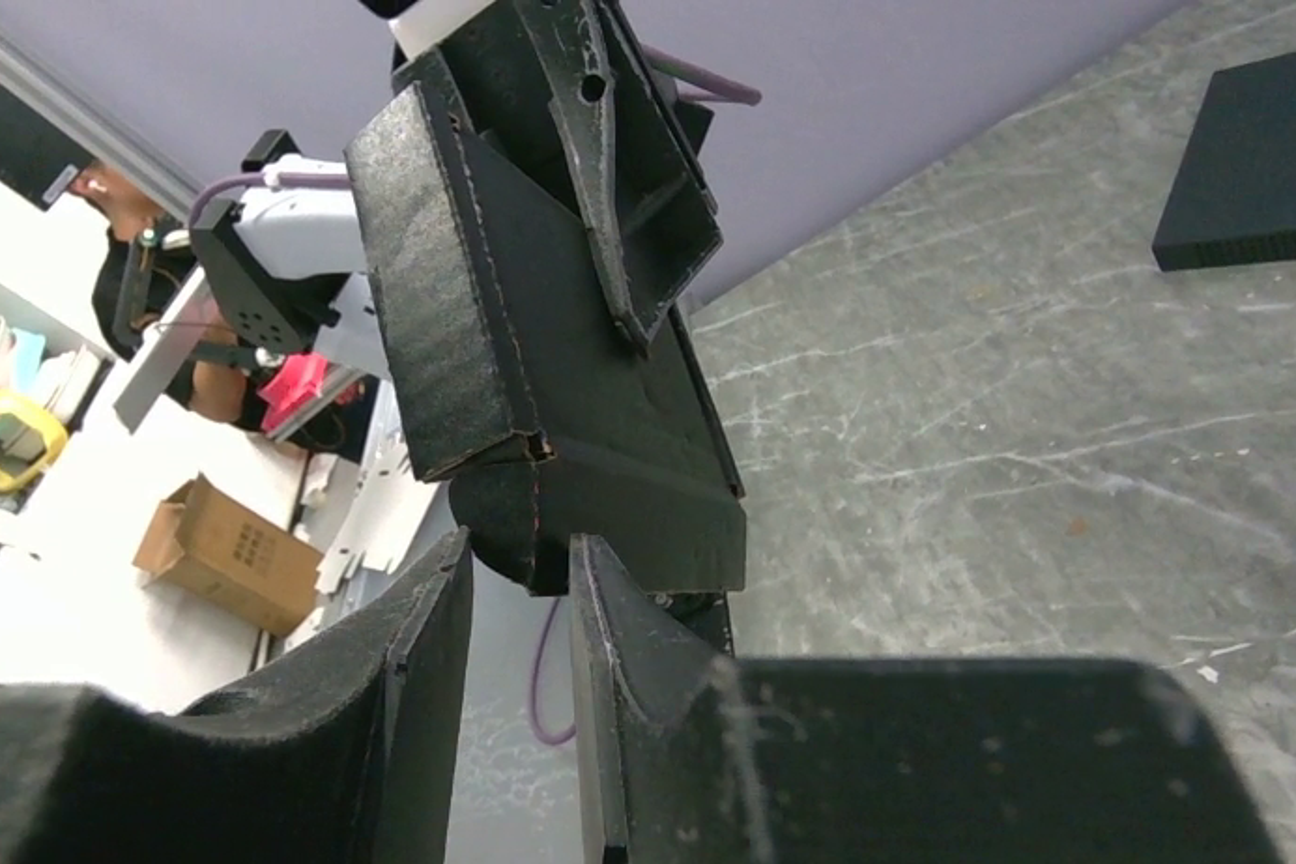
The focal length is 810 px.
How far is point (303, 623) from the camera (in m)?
2.98
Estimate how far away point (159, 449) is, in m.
3.06
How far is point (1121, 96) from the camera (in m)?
0.64
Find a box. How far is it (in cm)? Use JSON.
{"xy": [212, 550], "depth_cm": 276.5}
